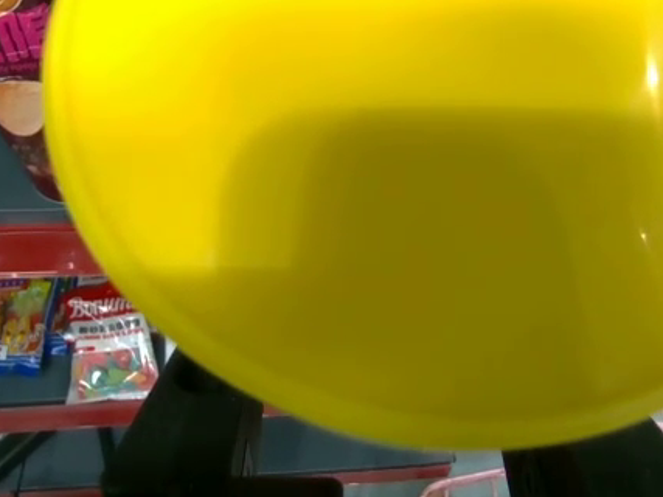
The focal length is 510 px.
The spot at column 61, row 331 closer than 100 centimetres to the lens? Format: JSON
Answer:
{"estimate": true}
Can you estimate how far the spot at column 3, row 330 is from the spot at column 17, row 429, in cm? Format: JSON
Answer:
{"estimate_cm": 13.9}
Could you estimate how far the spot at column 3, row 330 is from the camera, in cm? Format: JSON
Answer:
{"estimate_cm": 69.5}
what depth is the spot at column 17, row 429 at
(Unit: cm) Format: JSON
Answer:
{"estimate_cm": 69.3}
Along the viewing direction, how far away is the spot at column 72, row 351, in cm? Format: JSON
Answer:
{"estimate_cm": 71.1}
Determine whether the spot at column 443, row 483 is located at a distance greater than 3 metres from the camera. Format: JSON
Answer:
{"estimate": false}
